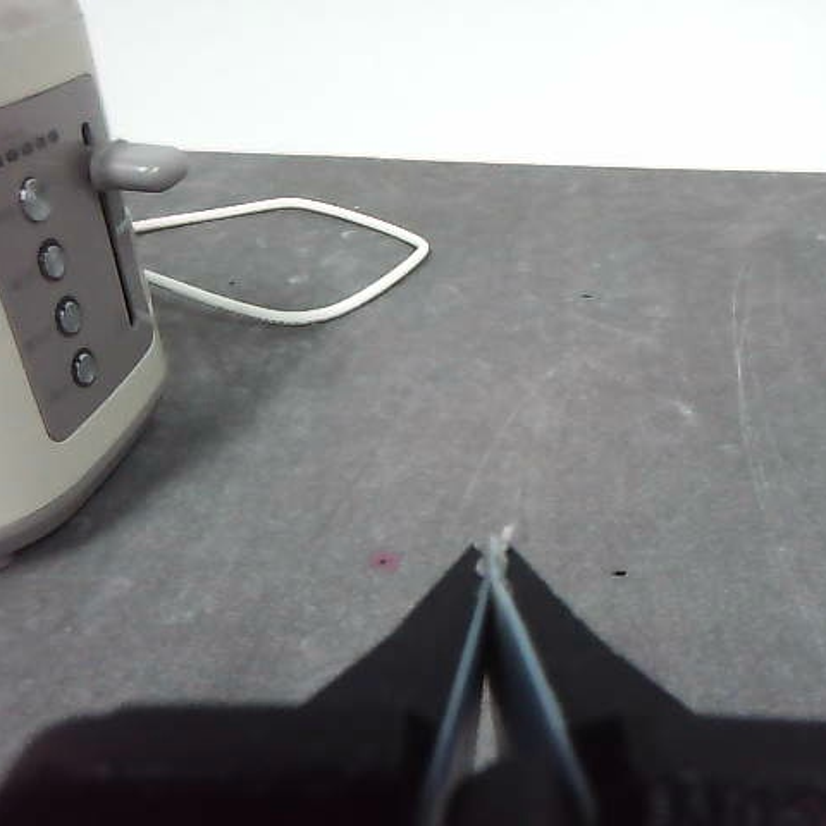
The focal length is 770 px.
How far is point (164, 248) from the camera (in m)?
0.53
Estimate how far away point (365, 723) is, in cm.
5.7
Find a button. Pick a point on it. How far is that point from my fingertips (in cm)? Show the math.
Where the fingertips would meet: pixel (503, 560), depth ≈ 13.4 cm
Button: pixel (35, 200), depth ≈ 24.8 cm
Forward = object depth − fingertip depth = 24.8 − 13.4 = 11.4 cm
Right of the fingertips ≈ -14.9 cm
Down from the fingertips ≈ -9.3 cm
Straight-line distance = √(forward² + right² + down²) = √(11.4² + (-14.9)² + (-9.3)²) = 20.9 cm
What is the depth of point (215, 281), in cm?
48.6
